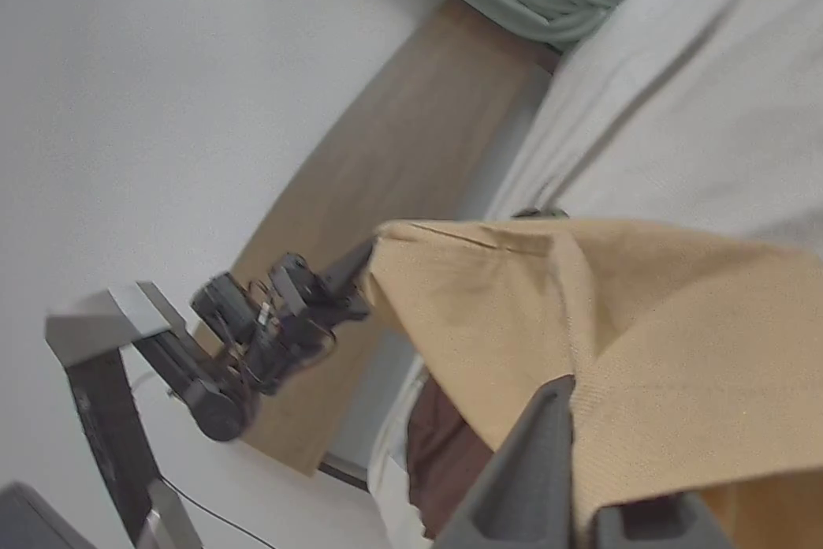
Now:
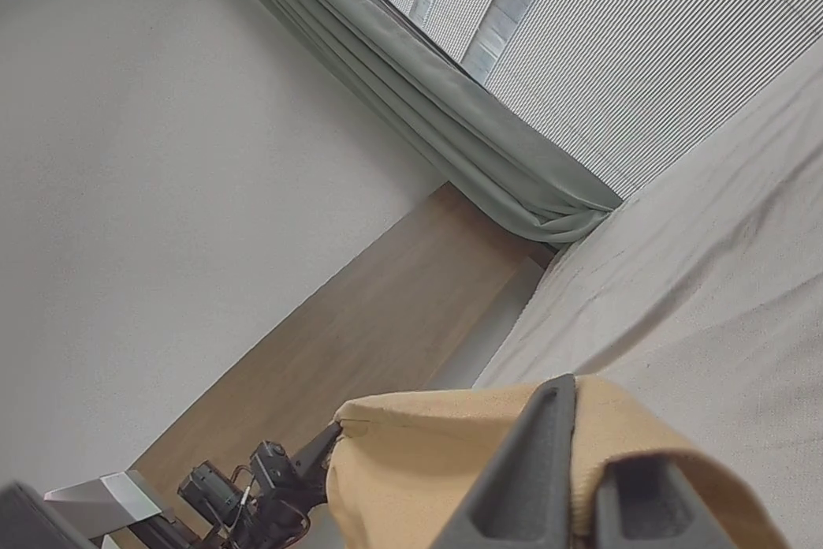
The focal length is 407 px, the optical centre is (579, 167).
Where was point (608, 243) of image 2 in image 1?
[623, 25]
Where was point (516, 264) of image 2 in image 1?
[526, 68]
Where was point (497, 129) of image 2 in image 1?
out of view
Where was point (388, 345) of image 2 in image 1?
[421, 150]
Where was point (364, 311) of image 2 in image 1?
[393, 123]
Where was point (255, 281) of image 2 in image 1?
[280, 115]
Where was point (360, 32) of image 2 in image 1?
out of view
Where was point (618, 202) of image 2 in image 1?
out of view
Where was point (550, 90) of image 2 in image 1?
out of view
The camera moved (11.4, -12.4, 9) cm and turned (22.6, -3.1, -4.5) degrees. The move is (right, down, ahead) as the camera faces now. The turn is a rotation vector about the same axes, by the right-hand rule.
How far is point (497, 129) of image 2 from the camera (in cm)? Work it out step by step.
Same point in image 1: out of view, so can't triangulate
Depth ~ 128.2 cm
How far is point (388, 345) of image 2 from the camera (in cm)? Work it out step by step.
Same point in image 1: (421, 150)
Lens distortion: too large to triangulate
Depth ~ 98.7 cm
